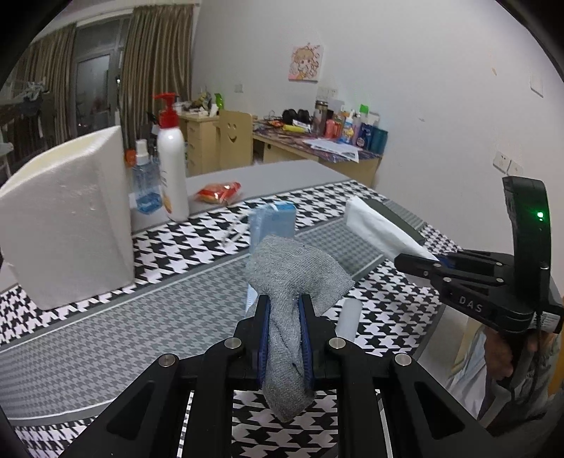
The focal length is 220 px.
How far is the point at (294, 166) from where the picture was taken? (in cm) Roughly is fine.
59 cm from the camera.

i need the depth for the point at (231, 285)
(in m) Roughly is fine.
That's 0.24 m.

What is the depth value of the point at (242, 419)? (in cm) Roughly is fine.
I'd say 13 cm.

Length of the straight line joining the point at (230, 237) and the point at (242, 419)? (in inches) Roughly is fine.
Approximately 9 in.

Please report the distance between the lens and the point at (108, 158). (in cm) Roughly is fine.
Estimated at 15 cm.

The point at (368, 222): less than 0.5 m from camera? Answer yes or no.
yes

